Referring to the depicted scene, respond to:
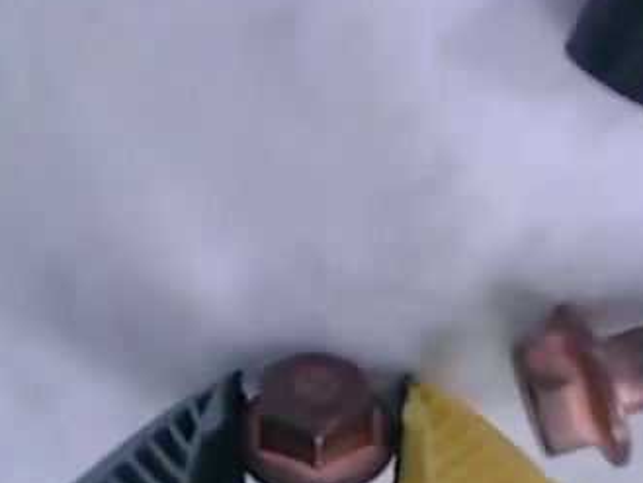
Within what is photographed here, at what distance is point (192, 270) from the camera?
12.8 cm

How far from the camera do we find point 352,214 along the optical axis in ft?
0.407

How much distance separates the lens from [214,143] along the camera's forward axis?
12.0 cm

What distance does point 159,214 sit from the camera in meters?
0.124

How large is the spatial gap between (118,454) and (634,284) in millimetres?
76

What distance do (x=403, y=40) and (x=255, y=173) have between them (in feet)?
0.088

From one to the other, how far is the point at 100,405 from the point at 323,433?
4.2 cm

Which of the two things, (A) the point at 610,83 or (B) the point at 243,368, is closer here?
(A) the point at 610,83

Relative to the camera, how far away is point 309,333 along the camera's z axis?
0.132 metres

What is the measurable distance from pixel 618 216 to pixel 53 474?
3.79 inches

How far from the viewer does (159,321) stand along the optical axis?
131 millimetres

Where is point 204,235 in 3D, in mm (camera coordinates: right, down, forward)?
(-17, -1, 125)

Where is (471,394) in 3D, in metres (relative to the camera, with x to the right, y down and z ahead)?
(0.024, 0.024, 0.137)

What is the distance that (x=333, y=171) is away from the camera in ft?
0.399

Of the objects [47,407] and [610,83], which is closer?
[610,83]

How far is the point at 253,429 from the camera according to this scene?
11.6cm

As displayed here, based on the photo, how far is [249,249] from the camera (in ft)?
0.414

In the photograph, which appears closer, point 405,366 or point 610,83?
point 610,83

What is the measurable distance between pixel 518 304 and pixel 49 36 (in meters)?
0.075

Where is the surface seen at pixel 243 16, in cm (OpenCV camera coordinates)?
(-1.0, -2.9, 11.3)

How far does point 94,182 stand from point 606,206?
71 millimetres
